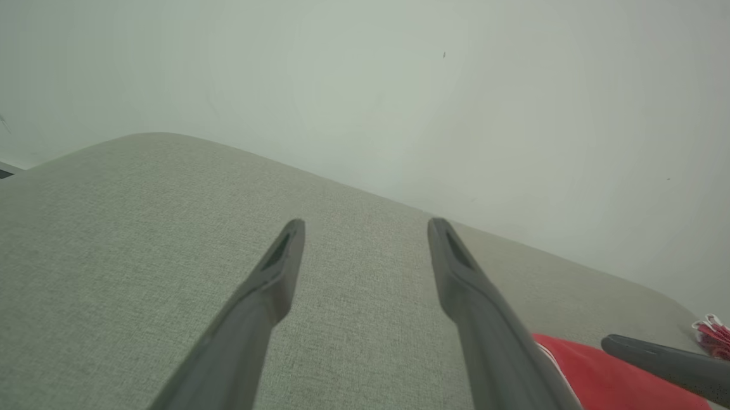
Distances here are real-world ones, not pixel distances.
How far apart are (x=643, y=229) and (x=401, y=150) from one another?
0.616 m

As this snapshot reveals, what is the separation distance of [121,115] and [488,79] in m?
0.748

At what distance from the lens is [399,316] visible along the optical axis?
266 mm

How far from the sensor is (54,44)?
0.575 m

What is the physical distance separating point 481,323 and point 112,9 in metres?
0.795

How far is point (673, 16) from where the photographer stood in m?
0.534

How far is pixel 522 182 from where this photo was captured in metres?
0.669

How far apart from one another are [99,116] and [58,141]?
0.132m

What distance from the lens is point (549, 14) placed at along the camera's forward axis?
21.39 inches

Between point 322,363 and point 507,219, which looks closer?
point 322,363

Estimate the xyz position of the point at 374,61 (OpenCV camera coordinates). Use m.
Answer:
(0.019, -0.270, 0.582)

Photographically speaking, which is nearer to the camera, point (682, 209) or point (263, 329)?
point (263, 329)

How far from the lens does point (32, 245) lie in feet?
0.713

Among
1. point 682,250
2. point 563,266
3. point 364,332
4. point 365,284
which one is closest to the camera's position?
point 364,332

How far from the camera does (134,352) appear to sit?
0.178 meters

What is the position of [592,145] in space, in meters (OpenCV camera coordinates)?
(0.475, -0.125, 0.633)

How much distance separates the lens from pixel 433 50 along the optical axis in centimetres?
57.3
